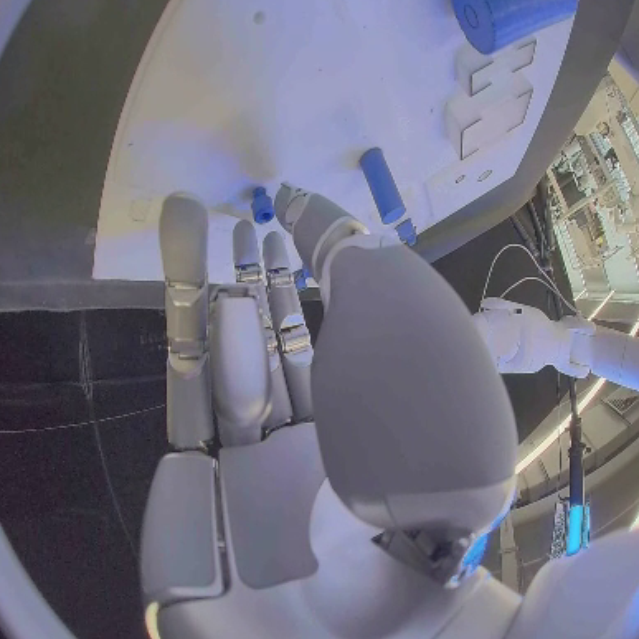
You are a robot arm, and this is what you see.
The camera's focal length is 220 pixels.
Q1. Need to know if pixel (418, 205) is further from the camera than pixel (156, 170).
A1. Yes

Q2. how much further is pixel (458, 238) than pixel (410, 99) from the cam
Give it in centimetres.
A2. Approx. 41.1 cm

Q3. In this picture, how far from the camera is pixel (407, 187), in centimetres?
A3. Approx. 19.5 cm

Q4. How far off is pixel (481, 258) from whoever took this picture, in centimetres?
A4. Approx. 60.7 cm

